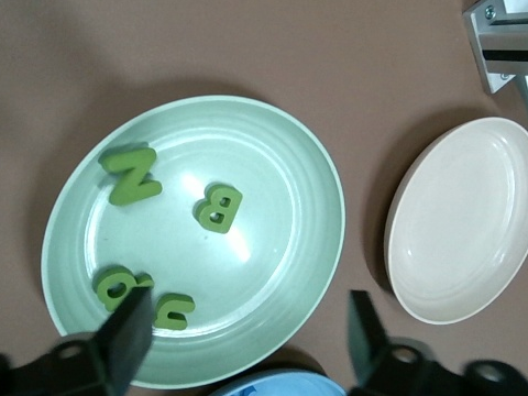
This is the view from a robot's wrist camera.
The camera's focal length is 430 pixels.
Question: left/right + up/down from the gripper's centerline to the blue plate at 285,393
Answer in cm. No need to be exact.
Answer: 2 centimeters right, 15 centimeters down

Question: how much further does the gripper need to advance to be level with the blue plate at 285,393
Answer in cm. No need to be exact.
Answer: approximately 17 centimeters

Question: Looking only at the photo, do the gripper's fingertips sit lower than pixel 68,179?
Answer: yes

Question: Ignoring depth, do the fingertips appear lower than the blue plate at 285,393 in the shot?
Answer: no

